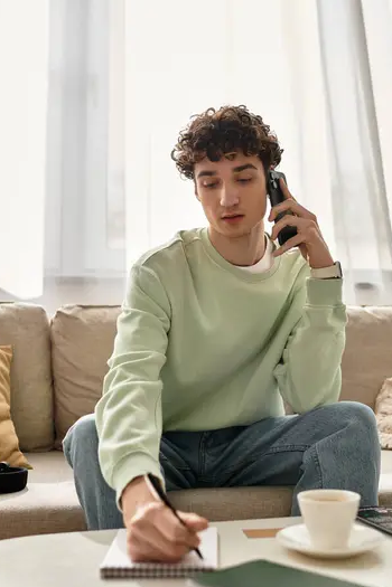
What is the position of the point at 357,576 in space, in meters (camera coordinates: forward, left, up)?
(0.96, -0.19, -0.33)

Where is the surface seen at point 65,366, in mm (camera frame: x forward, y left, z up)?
(2336, 376, -210)

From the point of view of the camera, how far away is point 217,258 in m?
1.72

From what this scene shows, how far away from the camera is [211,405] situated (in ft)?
5.43

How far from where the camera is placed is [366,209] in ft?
9.45

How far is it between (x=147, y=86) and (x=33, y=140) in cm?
43

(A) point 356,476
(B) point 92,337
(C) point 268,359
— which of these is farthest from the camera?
(B) point 92,337

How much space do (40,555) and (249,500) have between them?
591 mm

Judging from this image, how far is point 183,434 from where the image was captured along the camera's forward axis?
5.41 feet

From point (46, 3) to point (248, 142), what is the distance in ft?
4.46

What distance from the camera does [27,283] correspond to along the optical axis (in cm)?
259

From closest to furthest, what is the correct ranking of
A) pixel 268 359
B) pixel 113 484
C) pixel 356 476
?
pixel 113 484 → pixel 356 476 → pixel 268 359

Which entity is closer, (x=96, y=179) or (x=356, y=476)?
(x=356, y=476)

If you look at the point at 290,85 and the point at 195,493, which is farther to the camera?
the point at 290,85

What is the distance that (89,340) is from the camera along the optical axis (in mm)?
2353

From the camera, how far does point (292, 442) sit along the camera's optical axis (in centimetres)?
156

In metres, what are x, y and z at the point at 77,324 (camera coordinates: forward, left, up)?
(2.37, 0.35, -0.09)

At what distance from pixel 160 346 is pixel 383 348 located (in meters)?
1.22

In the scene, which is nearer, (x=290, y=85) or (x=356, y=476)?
(x=356, y=476)

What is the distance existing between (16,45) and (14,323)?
0.96 metres

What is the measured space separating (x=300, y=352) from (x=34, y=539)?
730 millimetres

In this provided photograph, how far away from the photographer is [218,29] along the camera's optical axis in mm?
2823

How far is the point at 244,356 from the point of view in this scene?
66.0 inches
